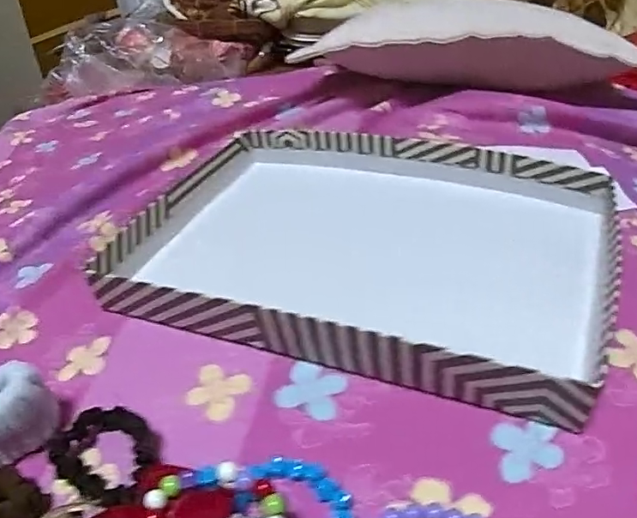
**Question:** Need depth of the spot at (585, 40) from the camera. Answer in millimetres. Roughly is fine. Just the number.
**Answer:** 503

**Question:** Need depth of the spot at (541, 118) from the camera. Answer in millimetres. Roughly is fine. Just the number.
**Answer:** 529

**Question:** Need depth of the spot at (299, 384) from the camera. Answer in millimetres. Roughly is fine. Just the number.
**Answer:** 280

